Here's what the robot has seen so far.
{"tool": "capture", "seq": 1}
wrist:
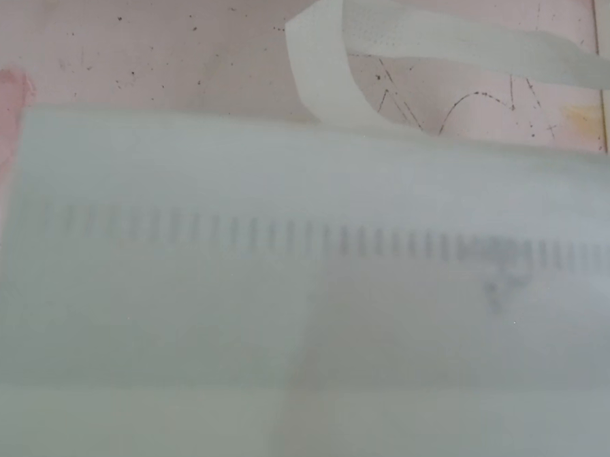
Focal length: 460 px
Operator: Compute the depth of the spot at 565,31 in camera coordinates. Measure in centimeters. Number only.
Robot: 37.2
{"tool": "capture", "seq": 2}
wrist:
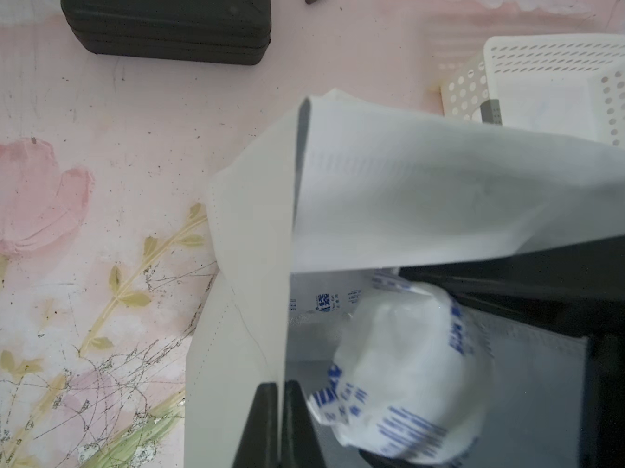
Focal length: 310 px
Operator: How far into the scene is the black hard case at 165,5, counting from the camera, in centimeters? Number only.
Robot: 26.3
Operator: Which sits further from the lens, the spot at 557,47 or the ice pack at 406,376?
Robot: spot at 557,47
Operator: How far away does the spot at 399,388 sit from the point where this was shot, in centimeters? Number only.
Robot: 11.3
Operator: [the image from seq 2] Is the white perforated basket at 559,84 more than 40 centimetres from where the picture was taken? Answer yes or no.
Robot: Yes
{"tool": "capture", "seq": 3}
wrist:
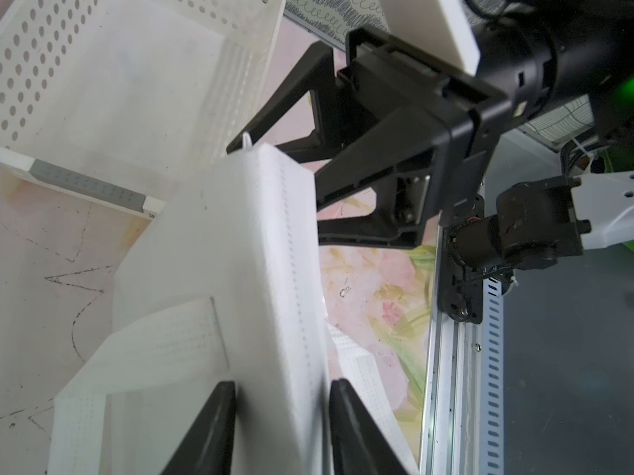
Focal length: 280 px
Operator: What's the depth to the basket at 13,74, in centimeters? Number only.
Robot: 21.4
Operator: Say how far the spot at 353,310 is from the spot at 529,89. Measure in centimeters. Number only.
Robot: 27.2
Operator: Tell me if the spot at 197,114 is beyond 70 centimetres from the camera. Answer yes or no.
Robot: No
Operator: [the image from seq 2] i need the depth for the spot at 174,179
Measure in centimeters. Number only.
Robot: 31.9
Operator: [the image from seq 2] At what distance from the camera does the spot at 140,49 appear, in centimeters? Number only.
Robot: 29.2
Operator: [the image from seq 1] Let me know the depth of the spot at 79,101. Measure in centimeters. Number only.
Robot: 29.7
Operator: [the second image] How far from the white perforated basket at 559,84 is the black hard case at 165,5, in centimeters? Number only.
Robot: 55.0
